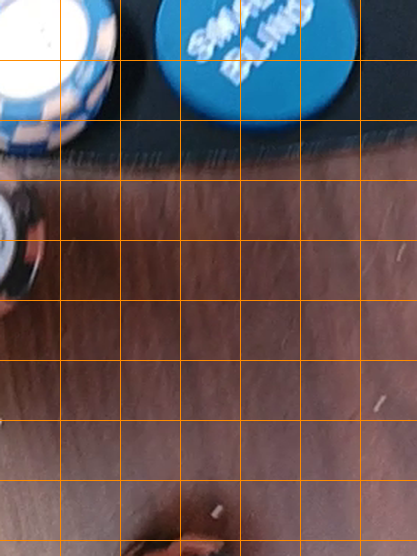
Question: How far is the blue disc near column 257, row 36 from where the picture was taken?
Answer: Around 10.7 cm

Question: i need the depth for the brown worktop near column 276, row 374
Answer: Around 11.6 cm

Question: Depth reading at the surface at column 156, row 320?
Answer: Around 11.7 cm

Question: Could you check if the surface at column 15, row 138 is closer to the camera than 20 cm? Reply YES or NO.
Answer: YES

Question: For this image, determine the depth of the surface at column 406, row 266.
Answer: Around 11.3 cm

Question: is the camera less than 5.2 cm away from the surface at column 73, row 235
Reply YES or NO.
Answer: NO

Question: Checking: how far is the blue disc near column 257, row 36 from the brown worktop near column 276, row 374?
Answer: Around 7.9 cm

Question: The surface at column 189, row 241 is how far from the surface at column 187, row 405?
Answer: Around 3.9 cm

